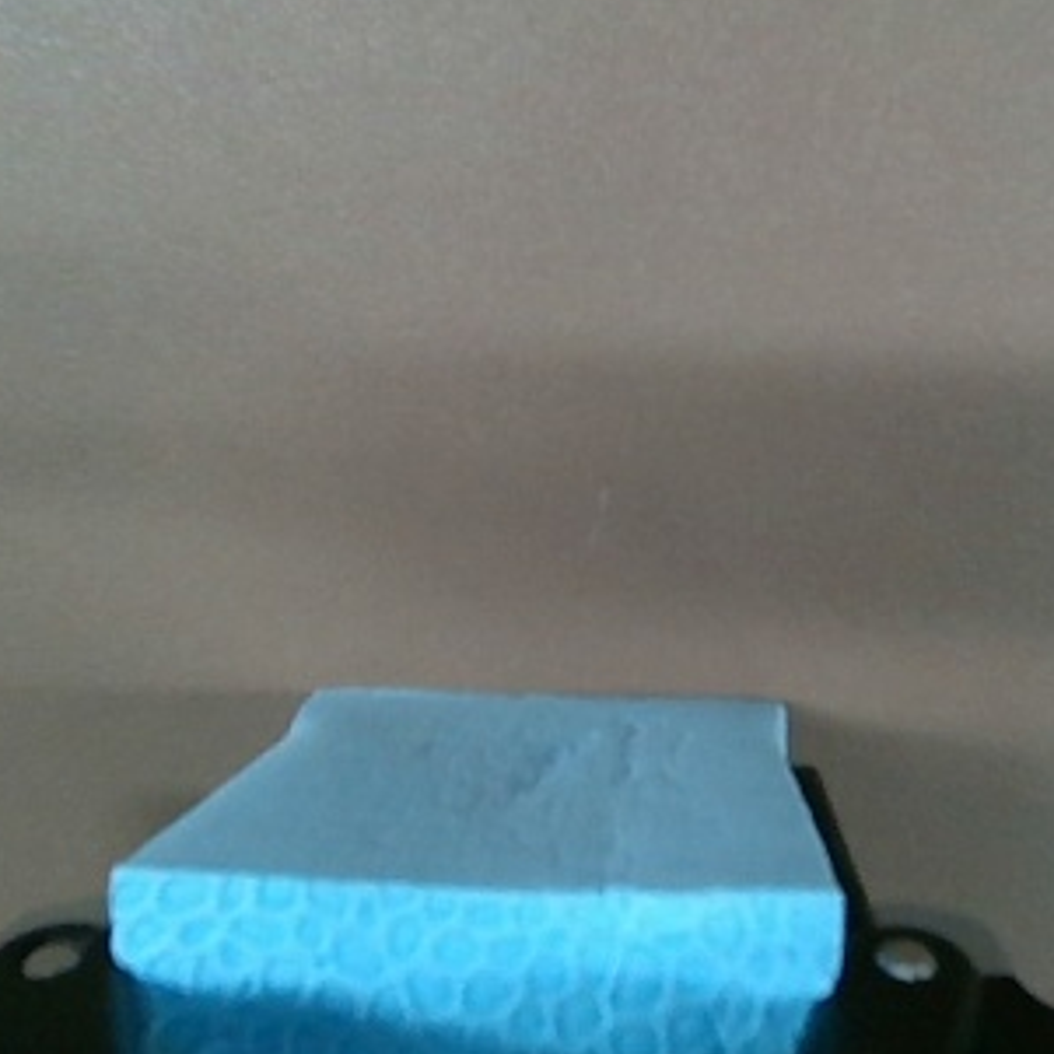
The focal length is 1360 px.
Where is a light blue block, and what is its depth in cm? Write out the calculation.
Pixel: (467, 929)
Edges: (113, 933), (842, 933)
Apparent span = 842 - 113 = 729 px
Physical span ≈ 5.9 cm
Distance from the camera = focal length × physical span / apparent span = 1360 × 5.9 / 729 = 11.0 cm
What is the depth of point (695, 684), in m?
0.158
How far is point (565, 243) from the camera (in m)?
0.153
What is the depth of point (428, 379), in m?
0.155
